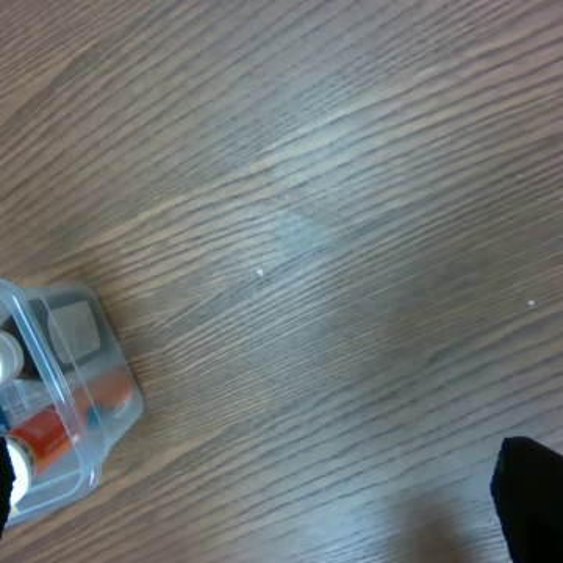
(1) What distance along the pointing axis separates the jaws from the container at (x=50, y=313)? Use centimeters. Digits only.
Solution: 19.6
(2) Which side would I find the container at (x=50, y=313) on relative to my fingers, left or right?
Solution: left
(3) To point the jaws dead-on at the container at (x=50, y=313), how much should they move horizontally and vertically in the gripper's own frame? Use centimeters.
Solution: 11.9 to the left and 7.4 down
